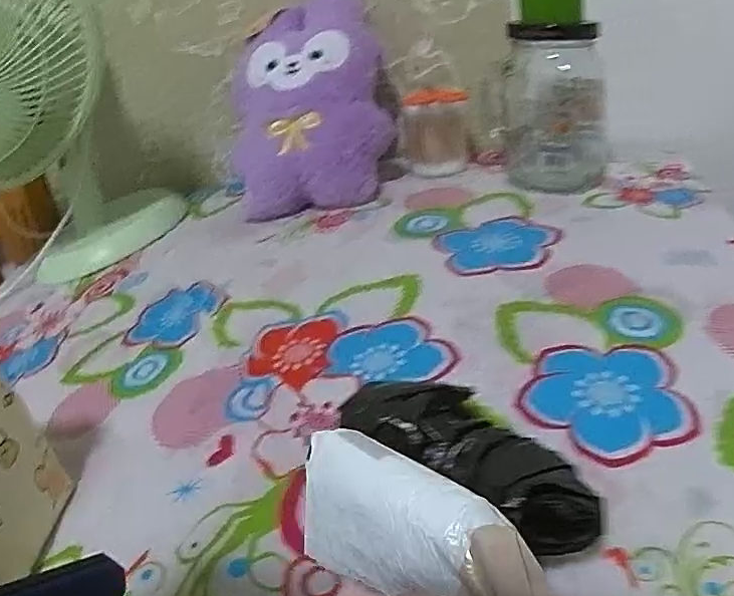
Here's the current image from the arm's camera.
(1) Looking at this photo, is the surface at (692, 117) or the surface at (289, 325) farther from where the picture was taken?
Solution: The surface at (692, 117)
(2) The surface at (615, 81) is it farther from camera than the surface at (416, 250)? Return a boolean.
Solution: True
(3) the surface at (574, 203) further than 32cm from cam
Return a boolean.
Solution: True
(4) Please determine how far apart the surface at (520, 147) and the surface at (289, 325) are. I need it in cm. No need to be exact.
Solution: 25cm
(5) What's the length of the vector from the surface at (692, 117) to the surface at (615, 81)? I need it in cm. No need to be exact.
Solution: 9cm
